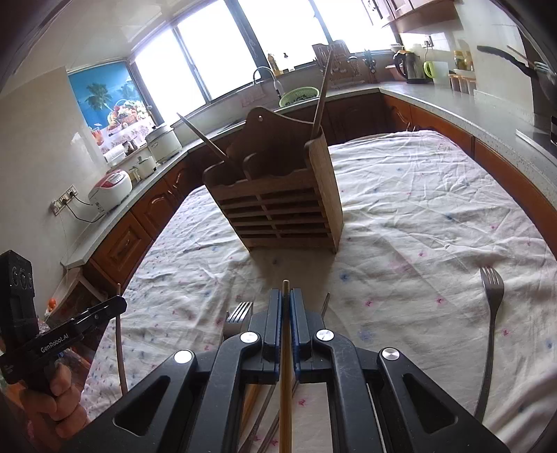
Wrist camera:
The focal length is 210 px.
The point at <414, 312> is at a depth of 17.1 cm.
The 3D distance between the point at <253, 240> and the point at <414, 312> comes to 23.1 cm.
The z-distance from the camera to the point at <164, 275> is 36.7 cm.
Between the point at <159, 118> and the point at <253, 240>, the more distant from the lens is the point at <159, 118>.
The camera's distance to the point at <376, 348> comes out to 16.3 cm.
